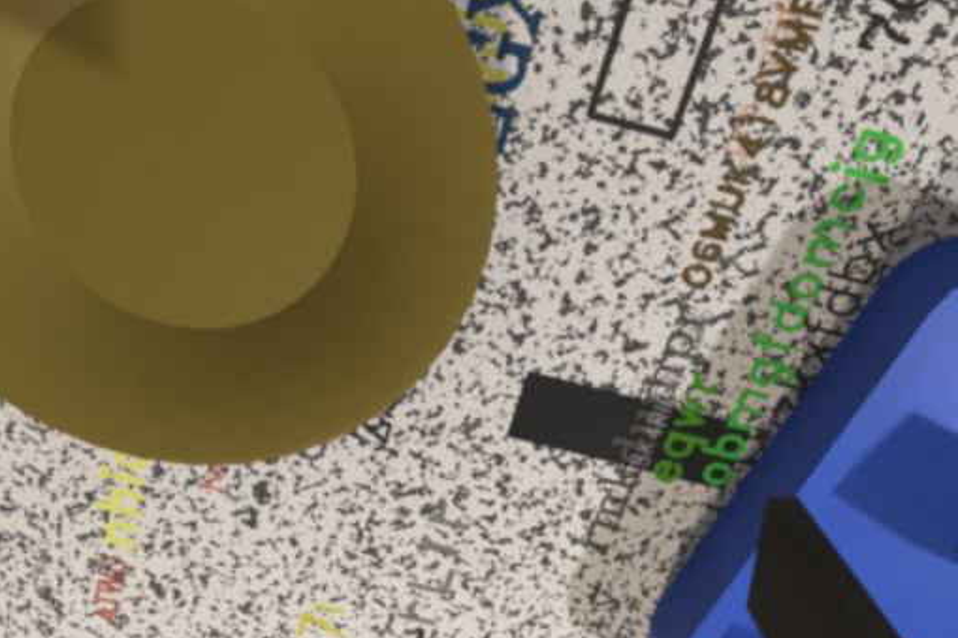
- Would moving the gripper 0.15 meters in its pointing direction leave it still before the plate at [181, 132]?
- No.
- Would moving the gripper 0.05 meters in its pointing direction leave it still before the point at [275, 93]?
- Yes.
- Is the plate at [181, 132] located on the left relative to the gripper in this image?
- Yes.
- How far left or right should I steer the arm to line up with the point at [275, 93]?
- Left 0.027 meters.
